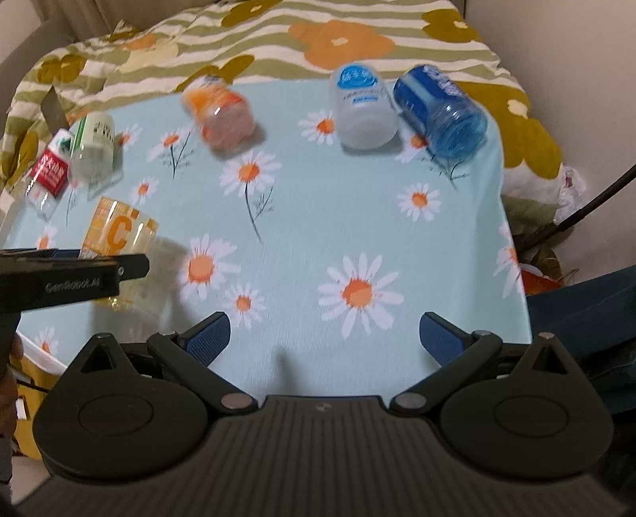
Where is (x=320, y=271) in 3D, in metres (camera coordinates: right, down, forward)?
(-0.002, 0.018, 0.233)

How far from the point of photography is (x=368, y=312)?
0.710 feet

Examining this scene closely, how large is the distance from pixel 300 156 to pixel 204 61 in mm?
729

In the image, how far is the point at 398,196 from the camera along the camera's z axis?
25.5 centimetres

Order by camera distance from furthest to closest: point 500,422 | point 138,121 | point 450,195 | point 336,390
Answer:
point 138,121, point 450,195, point 336,390, point 500,422

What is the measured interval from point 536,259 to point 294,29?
2.993 ft

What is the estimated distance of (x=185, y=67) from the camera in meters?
0.723

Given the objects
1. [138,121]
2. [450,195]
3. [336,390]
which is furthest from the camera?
[138,121]

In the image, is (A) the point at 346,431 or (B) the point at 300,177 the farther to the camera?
(B) the point at 300,177

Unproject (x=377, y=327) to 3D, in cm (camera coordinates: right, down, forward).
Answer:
(4.1, 5.9, 21.1)

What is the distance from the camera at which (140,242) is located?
0.196 meters

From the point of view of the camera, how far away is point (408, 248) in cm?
23.4

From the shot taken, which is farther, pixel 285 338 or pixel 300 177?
pixel 300 177

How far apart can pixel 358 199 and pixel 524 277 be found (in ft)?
1.500

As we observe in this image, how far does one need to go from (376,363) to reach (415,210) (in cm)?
13.2

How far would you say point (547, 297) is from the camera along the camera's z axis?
0.384 metres

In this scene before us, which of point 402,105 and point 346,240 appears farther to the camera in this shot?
point 402,105

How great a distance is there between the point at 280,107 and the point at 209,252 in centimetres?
18.7

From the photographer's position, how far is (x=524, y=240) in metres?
0.587

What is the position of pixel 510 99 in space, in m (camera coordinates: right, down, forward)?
(0.322, -0.253, 0.387)

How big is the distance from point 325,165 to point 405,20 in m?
0.822

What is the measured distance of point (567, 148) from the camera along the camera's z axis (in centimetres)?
54.0

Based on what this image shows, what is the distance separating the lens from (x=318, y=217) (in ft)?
0.826
